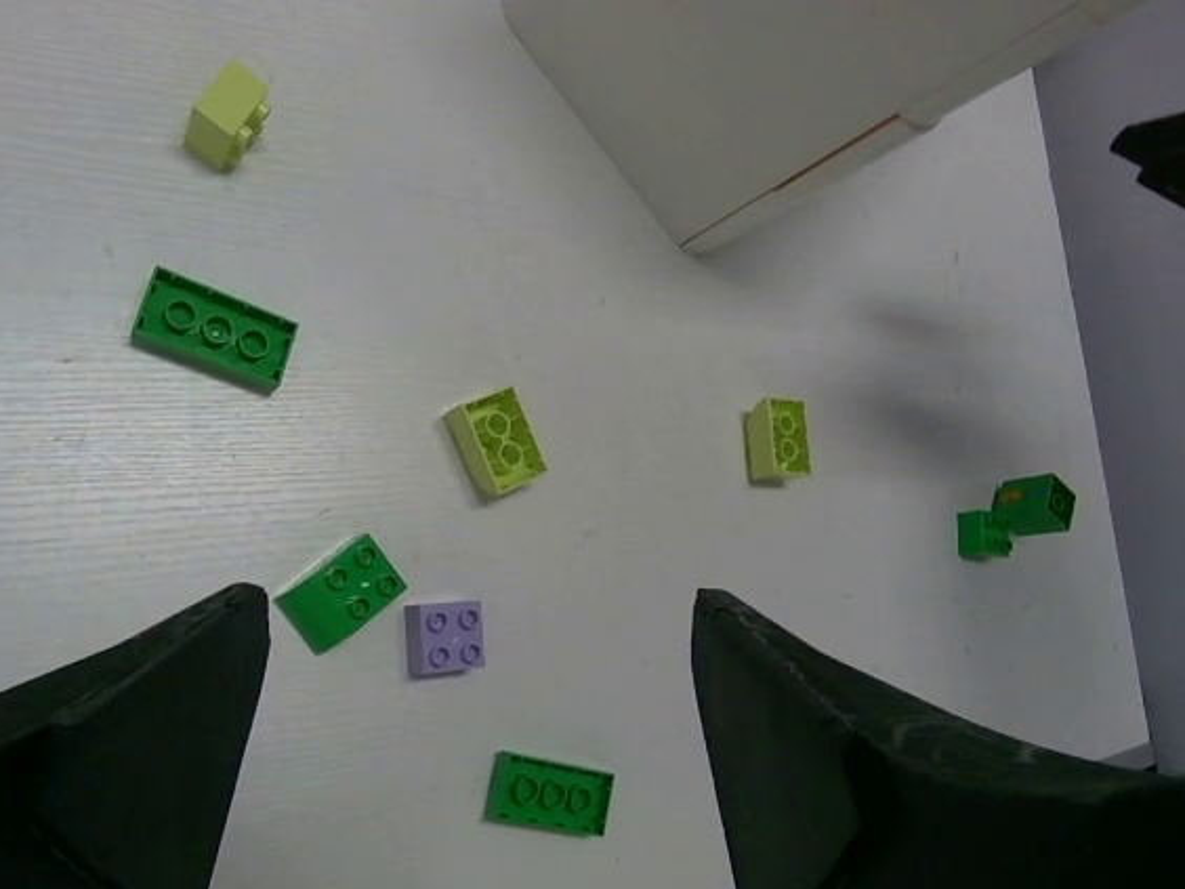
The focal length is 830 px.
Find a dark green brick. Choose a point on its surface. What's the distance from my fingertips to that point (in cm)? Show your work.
Where the fingertips would meet: pixel (475, 605), depth: about 14.9 cm
Dark green brick: pixel (196, 324), depth: about 35.7 cm
Ahead = object depth - fingertip depth = 35.7 - 14.9 = 20.8 cm
Right of the fingertips: about -12.9 cm
Down from the fingertips: about -9.8 cm
Distance = sqrt(ahead^2 + right^2 + down^2) = sqrt(20.8^2 + (-12.9)^2 + (-9.8)^2) = 26.4 cm
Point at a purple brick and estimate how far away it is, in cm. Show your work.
Position in the image: (444, 631)
Edges: (409, 641), (482, 637)
Apparent size = sqrt((482 - 409)^2 + (641 - 637)^2) = 73 px
True size: about 3.4 cm
Depth = focal length * true size / apparent size = 830 * 3.4 / 73 = 38.7 cm
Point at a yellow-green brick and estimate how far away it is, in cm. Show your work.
Position in the image: (230, 116)
Edges: (200, 156), (258, 78)
Apparent size = sqrt((258 - 200)^2 + (156 - 78)^2) = 97 px
True size: about 4.2 cm
Depth = focal length * true size / apparent size = 830 * 4.2 / 97 = 35.9 cm
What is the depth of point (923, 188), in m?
0.637
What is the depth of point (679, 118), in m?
0.433
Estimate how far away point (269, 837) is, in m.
0.349
